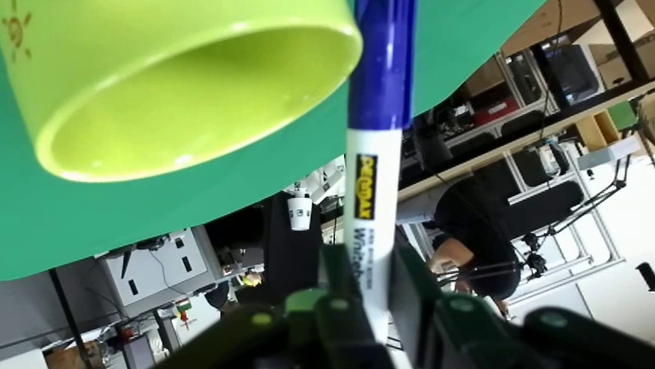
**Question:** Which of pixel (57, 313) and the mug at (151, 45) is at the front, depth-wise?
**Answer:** the mug at (151, 45)

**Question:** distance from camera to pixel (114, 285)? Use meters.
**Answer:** 2.78 m, roughly.

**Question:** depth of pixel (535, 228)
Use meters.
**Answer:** The camera is 3.47 m from pixel (535, 228).

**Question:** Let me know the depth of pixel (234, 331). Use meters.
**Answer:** Roughly 0.11 m from the viewpoint.

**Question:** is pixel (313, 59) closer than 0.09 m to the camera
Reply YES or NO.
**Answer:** NO

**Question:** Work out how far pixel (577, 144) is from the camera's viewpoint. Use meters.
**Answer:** It's roughly 2.83 m from the lens.

